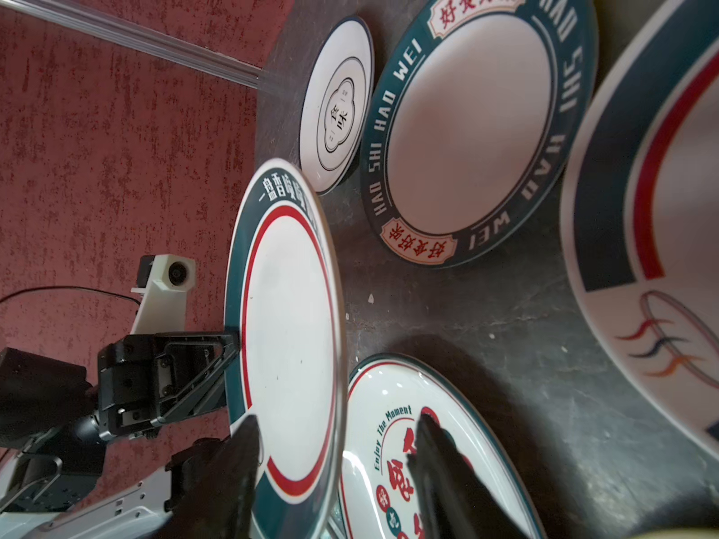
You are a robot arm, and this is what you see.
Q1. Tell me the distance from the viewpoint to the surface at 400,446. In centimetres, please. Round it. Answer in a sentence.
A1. Seen from the camera, the surface at 400,446 lies at a depth of 25 centimetres.

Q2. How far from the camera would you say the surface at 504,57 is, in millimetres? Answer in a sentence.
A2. In camera coordinates, the surface at 504,57 has a depth of 183 millimetres.

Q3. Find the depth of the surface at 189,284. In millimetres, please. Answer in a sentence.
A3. The surface at 189,284 sits 278 millimetres from the camera.

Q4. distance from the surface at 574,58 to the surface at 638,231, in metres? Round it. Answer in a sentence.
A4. The straight-line distance between the surface at 574,58 and the surface at 638,231 is 0.08 metres.

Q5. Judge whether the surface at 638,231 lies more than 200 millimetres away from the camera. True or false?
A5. False.

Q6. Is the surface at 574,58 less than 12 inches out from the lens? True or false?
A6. True.

